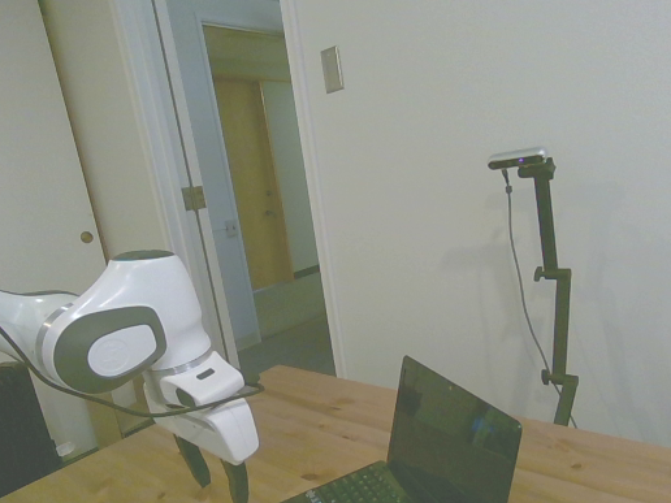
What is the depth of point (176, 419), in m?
0.667
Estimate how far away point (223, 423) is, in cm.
58.2
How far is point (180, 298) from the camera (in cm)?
58.2
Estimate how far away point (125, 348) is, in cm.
52.5
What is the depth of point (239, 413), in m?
0.597
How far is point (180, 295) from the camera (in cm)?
58.2
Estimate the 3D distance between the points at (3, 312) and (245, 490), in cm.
35.1
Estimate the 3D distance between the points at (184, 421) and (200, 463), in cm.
10.2
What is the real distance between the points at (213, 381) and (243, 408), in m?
0.048
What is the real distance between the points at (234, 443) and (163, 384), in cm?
10.8
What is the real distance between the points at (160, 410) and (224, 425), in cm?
15.6
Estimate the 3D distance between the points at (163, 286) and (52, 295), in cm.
14.4
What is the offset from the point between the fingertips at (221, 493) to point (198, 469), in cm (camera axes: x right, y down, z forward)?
-3.6, -2.8, 1.4
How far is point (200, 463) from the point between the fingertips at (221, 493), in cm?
5.2
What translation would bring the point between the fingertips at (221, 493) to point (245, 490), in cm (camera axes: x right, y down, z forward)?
4.0, -1.6, -3.5
